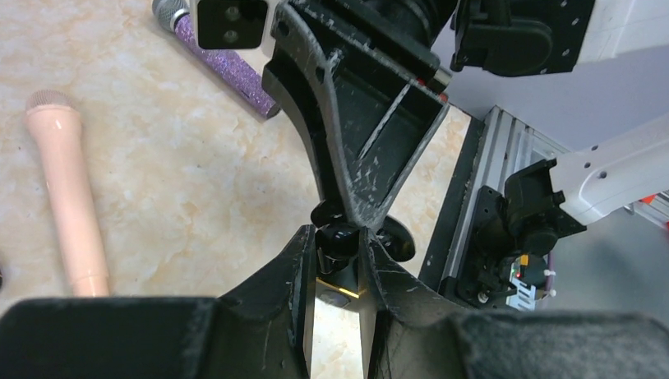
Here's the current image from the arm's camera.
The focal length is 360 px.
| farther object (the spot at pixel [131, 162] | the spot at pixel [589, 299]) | The spot at pixel [589, 299]. |
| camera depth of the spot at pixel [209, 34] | 21 cm. |
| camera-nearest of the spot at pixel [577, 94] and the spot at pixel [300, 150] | The spot at pixel [300, 150]. |
